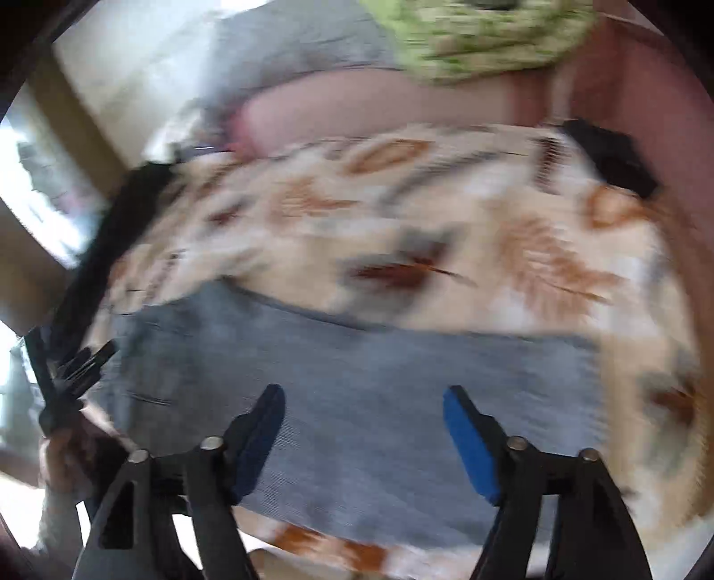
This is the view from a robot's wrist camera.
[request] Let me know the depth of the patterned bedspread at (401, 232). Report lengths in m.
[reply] around 0.318 m
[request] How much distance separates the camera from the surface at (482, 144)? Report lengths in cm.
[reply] around 37.6 cm
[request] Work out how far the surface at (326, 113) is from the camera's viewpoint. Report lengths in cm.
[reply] around 50.1 cm
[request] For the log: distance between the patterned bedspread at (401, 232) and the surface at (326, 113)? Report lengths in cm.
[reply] around 42.4 cm
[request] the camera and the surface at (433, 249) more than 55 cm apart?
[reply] no
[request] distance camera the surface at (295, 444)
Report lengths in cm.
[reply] around 22.2 cm
